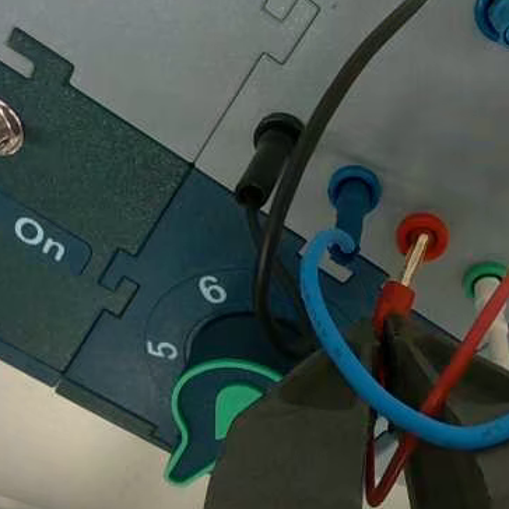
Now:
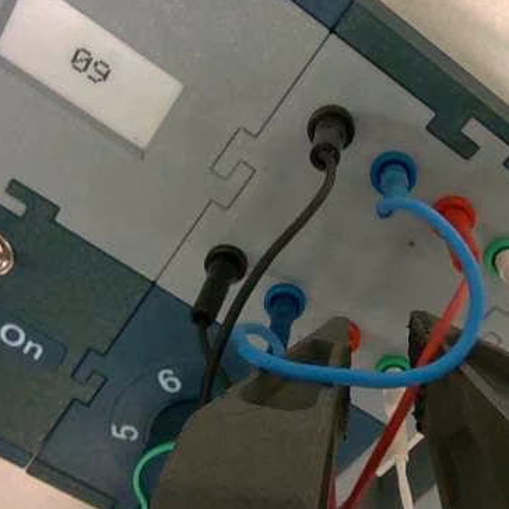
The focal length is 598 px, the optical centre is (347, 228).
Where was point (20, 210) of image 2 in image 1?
[26, 69]
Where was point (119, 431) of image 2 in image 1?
[156, 348]
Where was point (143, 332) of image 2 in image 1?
[180, 228]
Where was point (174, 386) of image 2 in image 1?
[218, 296]
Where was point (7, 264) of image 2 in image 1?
[17, 142]
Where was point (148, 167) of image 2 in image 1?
[182, 7]
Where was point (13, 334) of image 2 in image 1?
[30, 230]
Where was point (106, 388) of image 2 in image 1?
[140, 297]
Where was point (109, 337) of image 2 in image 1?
[141, 235]
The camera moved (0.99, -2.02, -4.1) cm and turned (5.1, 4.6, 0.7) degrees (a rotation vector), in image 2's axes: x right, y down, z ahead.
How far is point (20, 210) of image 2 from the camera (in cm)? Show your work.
In image 1: (26, 69)
Lens distortion: small
With the camera's turn undone = (26, 69) rotated by (-5.1, -4.6, -0.7) degrees = (-33, 123)
Parallax in y = 123 - 210 = -87 px
Pixels from centre = 123 - 228 = -105 px
Depth = (focal length * move down - pixels from centre * move ahead) / parallax = (598 * (-2.02) - (-105) * (-4.1)) / (-87) = (-1207.96 - 430.5) / (-87) = -1638.46 / (-87) = 18.8 cm
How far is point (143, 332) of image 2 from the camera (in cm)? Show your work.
In image 1: (180, 228)
Lens distortion: small
With the camera's turn undone = (180, 228) rotated by (-5.1, -4.6, -0.7) degrees = (126, 285)
Parallax in y = 285 - 332 = -47 px
Pixels from centre = 285 - 228 = 57 px
Depth = (focal length * move down - pixels from centre * move ahead) / parallax = (598 * (-2.02) - 57 * (-4.1)) / (-47) = (-1207.96 - (-233.7)) / (-47) = -974.26 / (-47) = 20.7 cm
